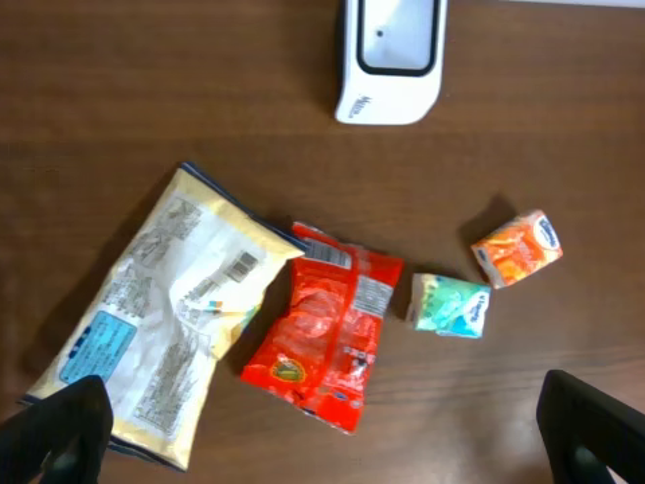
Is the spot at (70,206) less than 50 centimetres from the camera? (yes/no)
yes

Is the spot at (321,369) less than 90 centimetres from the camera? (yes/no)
yes

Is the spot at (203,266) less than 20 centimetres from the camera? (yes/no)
no

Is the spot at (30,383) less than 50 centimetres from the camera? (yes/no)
yes

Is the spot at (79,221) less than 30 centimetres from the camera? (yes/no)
no

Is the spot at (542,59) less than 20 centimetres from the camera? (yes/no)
no

